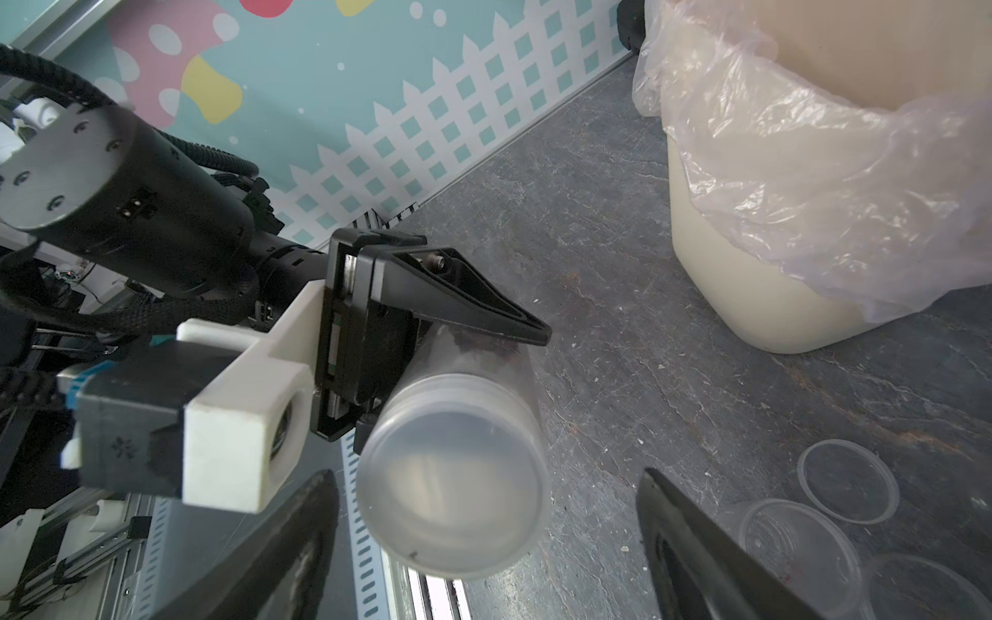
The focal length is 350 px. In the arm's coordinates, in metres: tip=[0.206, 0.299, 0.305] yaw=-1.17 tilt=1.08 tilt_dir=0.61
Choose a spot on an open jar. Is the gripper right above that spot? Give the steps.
Open jar: pixel (800, 541)
Where the gripper would land: (490, 498)
Offset right in the image ≈ 0.147 m
Offset up in the image ≈ -0.008 m
Image right, in the arm's axes = (cos(yaw), sin(yaw)) = (cos(-1.17), sin(-1.17)) = (0.390, -0.921)
Image up, in the arm's axes = (-sin(yaw), cos(yaw)) = (0.921, 0.390)
Move = offset right × image right + offset up × image up = 0.147 × (0.390, -0.921) + (-0.008) × (0.921, 0.390) = (0.050, -0.139) m
Target = tip + move = (0.206, 0.299) + (0.050, -0.139) = (0.256, 0.160) m
Length of the move = √(0.050² + (-0.139)²) = 0.148 m
Lined up (within 0.02 m)? 0.148 ≥ 0.02, so no
